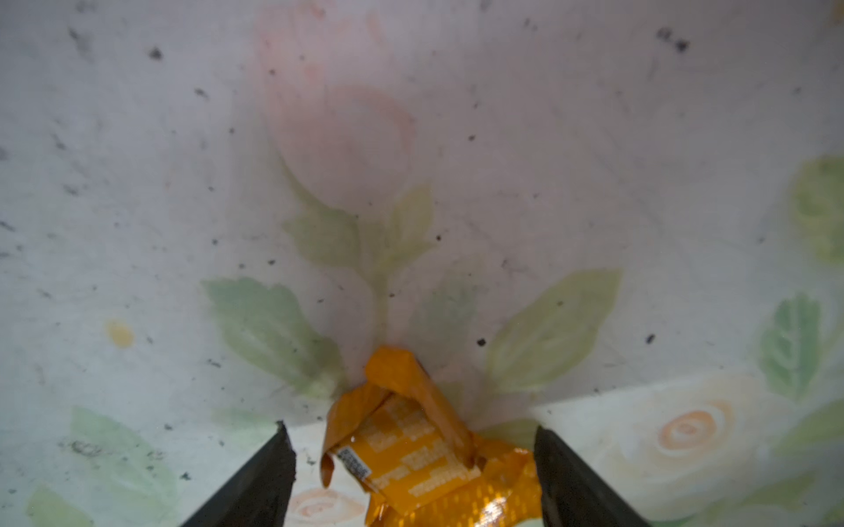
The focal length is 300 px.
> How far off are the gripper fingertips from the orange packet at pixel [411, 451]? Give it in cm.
0.1 cm
